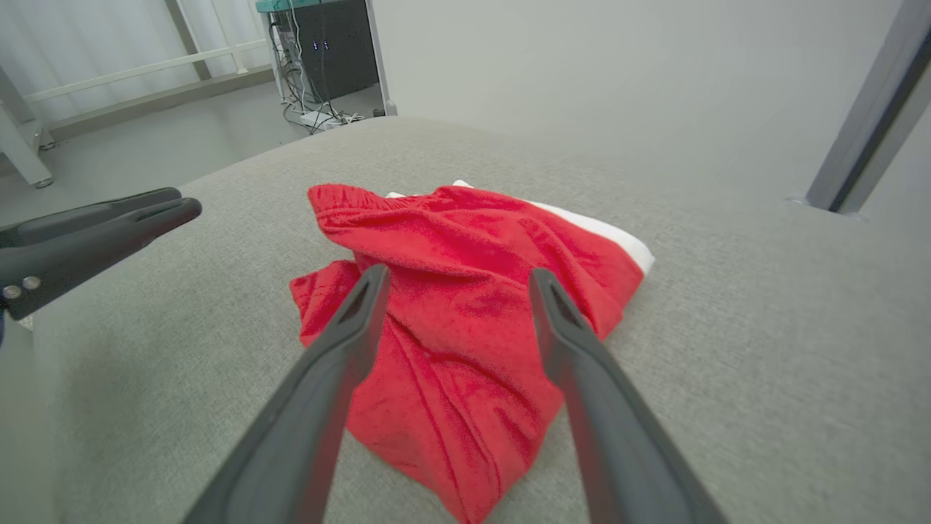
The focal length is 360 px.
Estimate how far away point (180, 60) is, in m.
1.84
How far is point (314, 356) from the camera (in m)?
0.07
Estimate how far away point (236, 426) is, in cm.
16.3
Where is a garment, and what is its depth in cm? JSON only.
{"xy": [465, 306], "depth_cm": 14.9}
